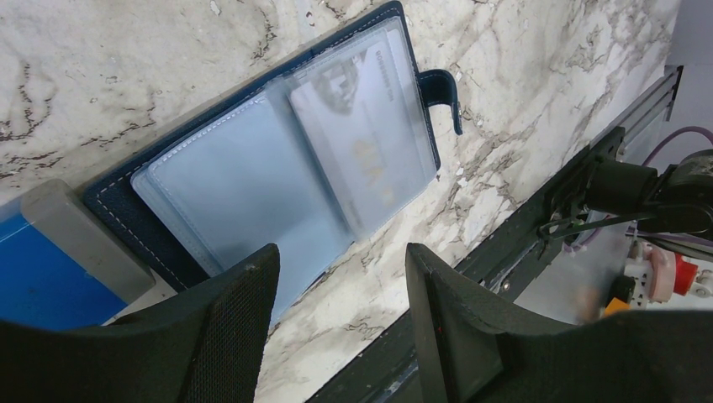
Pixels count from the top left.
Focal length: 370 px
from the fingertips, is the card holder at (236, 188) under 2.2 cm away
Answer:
no
